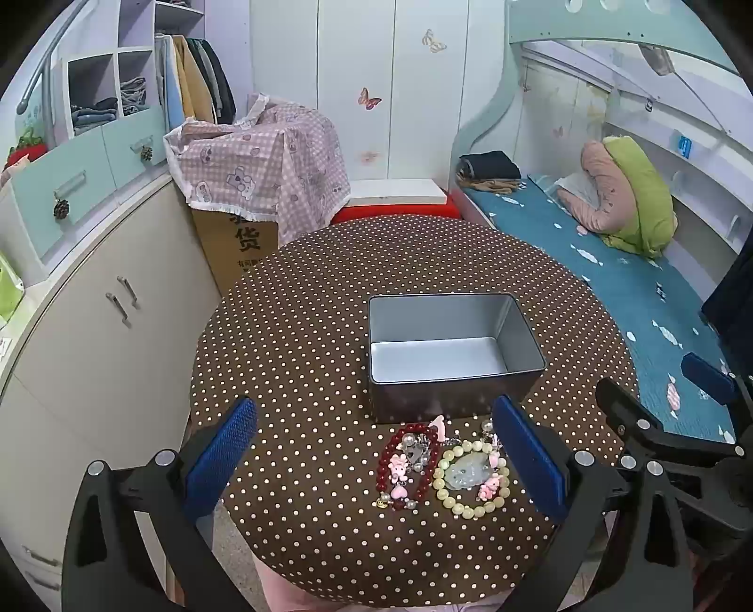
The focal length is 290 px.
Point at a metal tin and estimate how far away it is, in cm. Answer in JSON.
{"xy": [443, 353], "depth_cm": 30.2}
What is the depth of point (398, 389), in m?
0.207
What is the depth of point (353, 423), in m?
0.250
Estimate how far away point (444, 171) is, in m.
1.609
